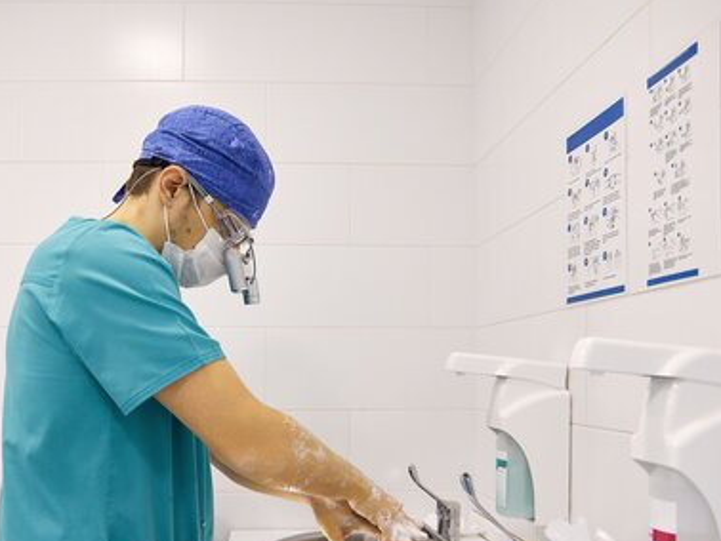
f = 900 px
- Depth reading at the blue surgical cap located at [214, 157]? [centimeters] No need to be exact.
= 129
- What depth would a depth sensor at the camera report for the green soap bottle located at [512, 479]? [centimeters] No need to be exact.
= 139
- From this vantage point, how far off is the wall-mounted soap dispenser located at [708, 475]? [centimeters] No need to be exact.
= 89
